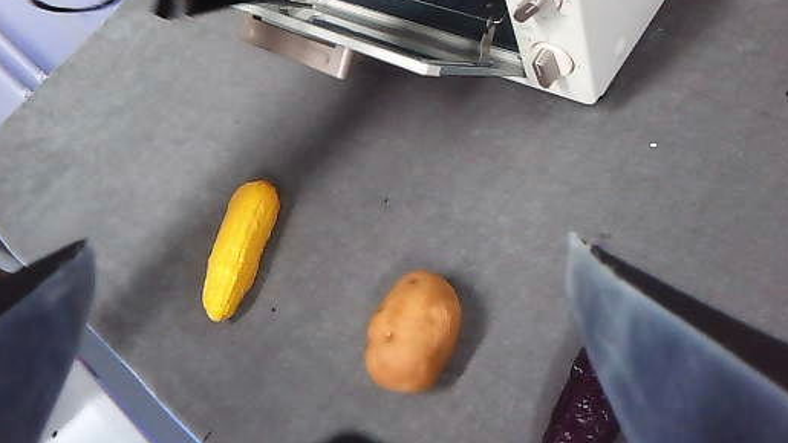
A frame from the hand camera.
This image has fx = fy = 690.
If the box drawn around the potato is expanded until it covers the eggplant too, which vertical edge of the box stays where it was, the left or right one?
Left.
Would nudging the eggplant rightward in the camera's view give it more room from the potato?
Yes.
